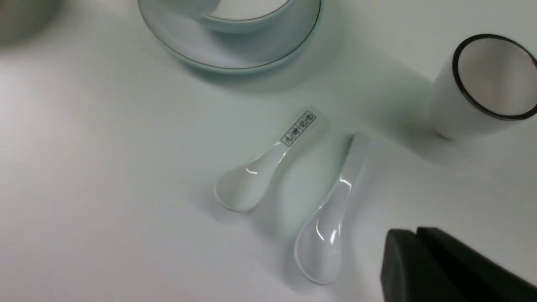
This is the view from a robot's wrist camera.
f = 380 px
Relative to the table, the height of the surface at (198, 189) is 0.0 cm.
